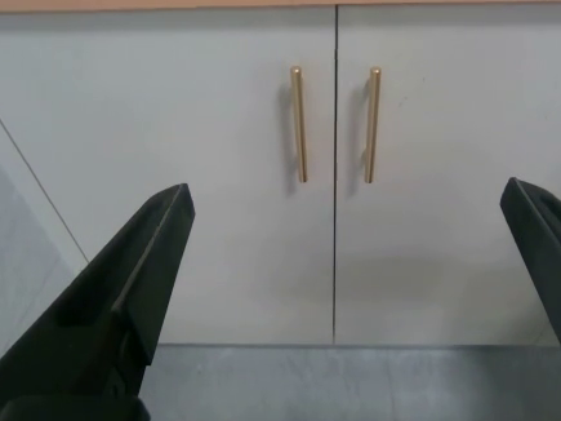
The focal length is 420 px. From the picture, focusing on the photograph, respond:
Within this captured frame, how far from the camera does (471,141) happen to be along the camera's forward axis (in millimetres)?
457

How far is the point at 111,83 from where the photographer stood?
446mm

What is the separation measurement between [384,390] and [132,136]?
0.677m

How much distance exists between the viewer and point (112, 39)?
412 millimetres

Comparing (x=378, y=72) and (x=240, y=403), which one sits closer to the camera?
(x=378, y=72)

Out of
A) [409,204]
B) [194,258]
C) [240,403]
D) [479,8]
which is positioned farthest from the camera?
[240,403]

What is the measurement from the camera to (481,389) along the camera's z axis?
80.9 centimetres

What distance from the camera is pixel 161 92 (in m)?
0.447

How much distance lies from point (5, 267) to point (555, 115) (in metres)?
0.680

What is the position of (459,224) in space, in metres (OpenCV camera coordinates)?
(0.243, 0.018, 0.551)

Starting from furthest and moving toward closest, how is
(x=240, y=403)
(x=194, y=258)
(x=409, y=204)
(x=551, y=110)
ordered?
1. (x=240, y=403)
2. (x=194, y=258)
3. (x=409, y=204)
4. (x=551, y=110)

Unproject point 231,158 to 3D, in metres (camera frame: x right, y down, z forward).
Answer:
(-0.058, -0.062, 0.502)

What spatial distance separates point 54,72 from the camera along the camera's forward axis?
0.443m

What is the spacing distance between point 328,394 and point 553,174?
0.594m

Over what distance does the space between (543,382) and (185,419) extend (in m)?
0.728

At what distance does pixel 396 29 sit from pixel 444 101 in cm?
9.6

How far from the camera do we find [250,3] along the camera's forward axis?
1.201ft

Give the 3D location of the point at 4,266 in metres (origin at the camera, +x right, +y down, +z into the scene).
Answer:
(-0.348, 0.071, 0.556)

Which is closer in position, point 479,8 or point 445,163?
point 479,8

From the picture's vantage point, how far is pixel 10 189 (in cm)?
56.2

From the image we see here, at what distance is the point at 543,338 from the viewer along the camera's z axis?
74.9 centimetres

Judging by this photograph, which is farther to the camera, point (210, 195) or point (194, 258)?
point (194, 258)

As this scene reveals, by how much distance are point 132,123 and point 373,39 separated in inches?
10.79
